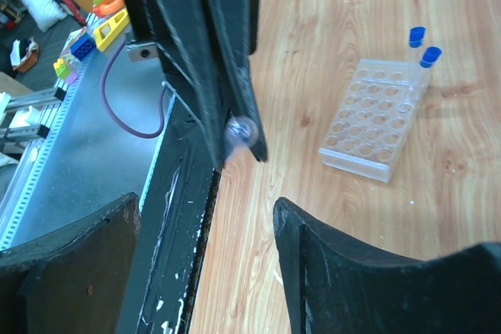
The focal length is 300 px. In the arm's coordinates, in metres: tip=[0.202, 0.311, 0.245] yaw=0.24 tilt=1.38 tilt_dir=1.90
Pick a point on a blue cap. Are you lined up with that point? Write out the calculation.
Blue cap: pixel (432, 53)
Going straight down, the gripper lands at: (302, 268)
Gap right in the picture: about 0.162 m
Gap up in the picture: about 0.164 m
Picture right, in the arm's axes = (cos(yaw), sin(yaw)) = (cos(0.24), sin(0.24)) = (0.971, 0.238)
Picture up, in the arm's axes = (-sin(yaw), cos(yaw)) = (-0.238, 0.971)
Move = gap right * picture right + gap up * picture up = 0.162 * (0.971, 0.238) + 0.164 * (-0.238, 0.971) = (0.118, 0.198) m
New position = tip + move = (0.202, 0.311) + (0.118, 0.198) = (0.320, 0.509) m
Distance to move = sqrt(0.118^2 + 0.198^2) = 0.230 m
Lined up (within 0.02 m)? 0.230 >= 0.02, so no
